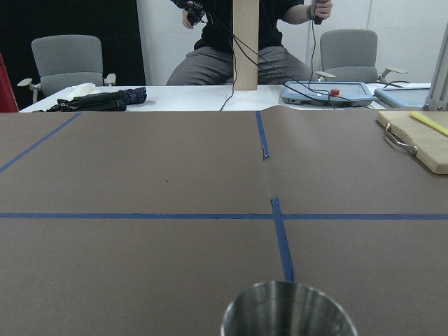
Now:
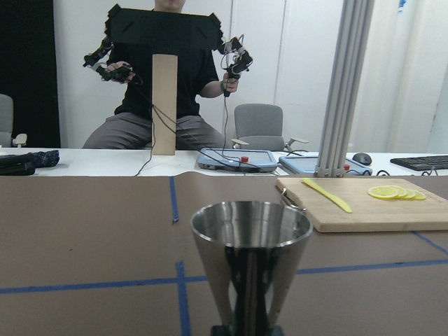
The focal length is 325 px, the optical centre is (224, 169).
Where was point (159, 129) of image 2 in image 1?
[241, 62]
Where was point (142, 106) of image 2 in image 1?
[222, 39]
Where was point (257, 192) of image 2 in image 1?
[355, 128]
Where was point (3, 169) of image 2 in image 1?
[99, 106]
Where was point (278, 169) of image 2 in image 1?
[373, 102]
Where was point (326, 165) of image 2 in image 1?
[440, 97]
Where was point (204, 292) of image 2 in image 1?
[303, 231]
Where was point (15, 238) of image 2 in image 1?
[116, 169]
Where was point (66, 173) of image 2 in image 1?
[155, 109]
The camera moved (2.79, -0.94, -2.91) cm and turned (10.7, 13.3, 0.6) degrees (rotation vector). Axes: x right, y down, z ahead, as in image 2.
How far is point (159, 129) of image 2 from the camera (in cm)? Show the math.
In image 1: (241, 62)
Lens distortion: small
With the camera's turn undone = (241, 62) rotated by (-10.7, -13.3, -0.6) degrees = (165, 125)
Parallax in x = 165 - 159 = 6 px, too small to triangulate
Depth by eye ≈ 131.7 cm
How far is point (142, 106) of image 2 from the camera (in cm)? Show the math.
In image 1: (222, 39)
Lens distortion: small
With the camera's turn undone = (222, 39) rotated by (-10.7, -13.3, -0.6) degrees = (146, 103)
Parallax in x = 146 - 142 = 4 px, too small to triangulate
Depth by eye ≈ 160.3 cm
